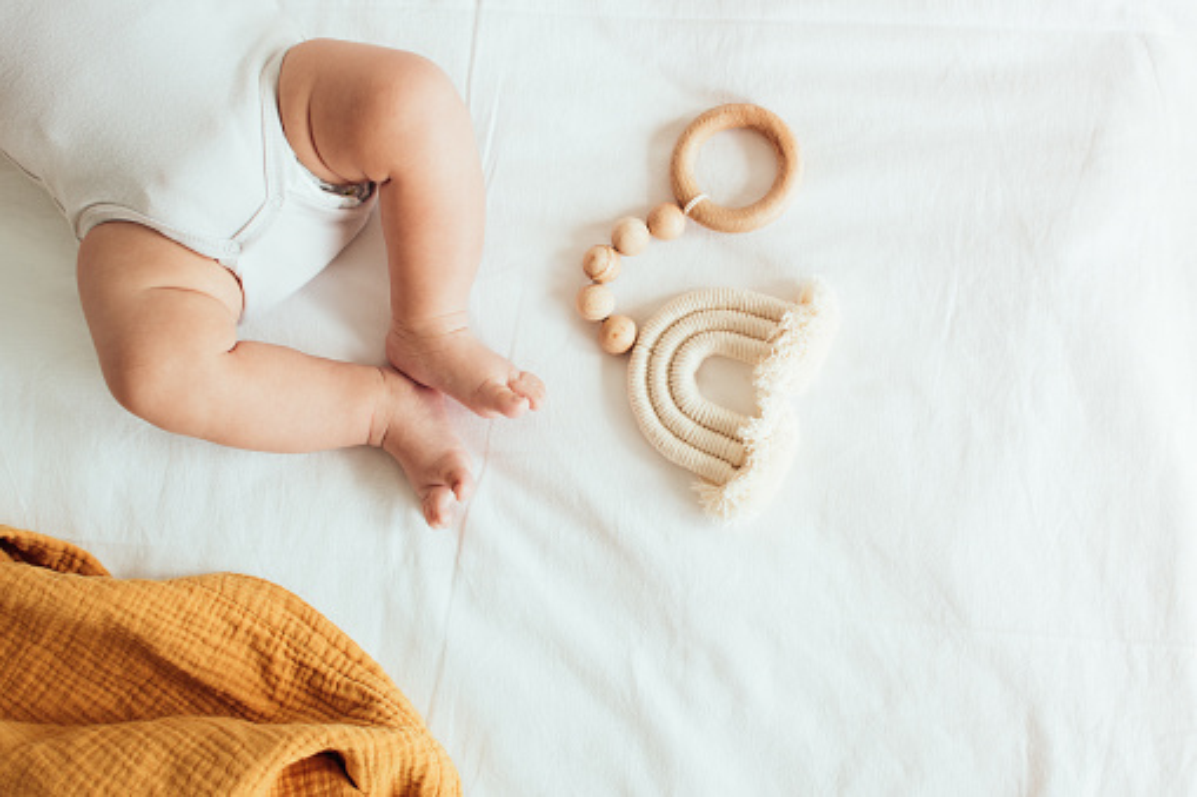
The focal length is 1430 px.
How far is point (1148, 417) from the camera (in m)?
0.783
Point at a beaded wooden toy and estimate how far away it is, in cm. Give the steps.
Position in the image: (713, 330)
Opposite edges: (704, 114), (727, 518)
Apparent size = √((727 - 704)² + (518 - 114)²) = 405 px
True size ≈ 22.5 cm
Distance from the camera = focal length · true size / apparent size = 1430 · 22.5 / 405 = 79.4 cm
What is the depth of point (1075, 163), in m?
0.813
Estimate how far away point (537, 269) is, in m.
0.830
